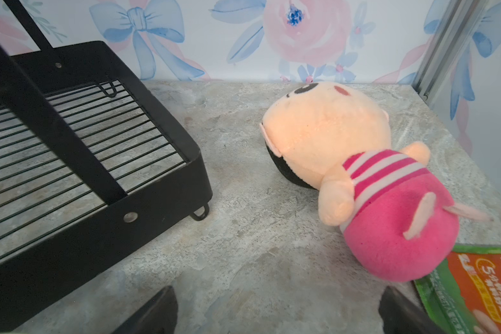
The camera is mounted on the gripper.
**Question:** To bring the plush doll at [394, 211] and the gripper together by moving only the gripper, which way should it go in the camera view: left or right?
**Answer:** Right

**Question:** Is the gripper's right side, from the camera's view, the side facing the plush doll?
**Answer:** Yes

